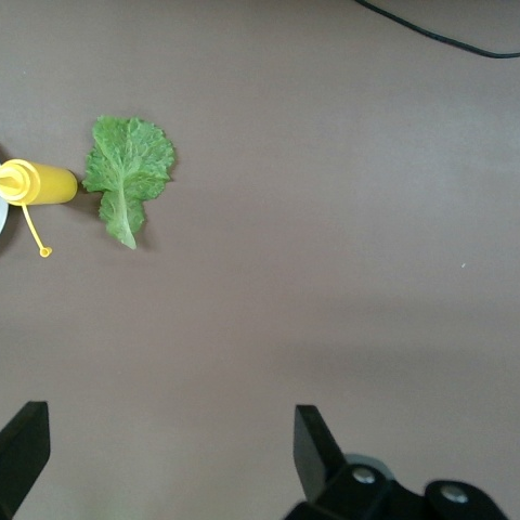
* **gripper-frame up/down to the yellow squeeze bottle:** up: 11 centimetres
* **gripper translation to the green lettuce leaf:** left: 8 centimetres / up: 15 centimetres / forward: 41 centimetres
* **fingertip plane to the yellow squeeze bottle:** 28 centimetres
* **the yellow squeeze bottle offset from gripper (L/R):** left: 17 centimetres
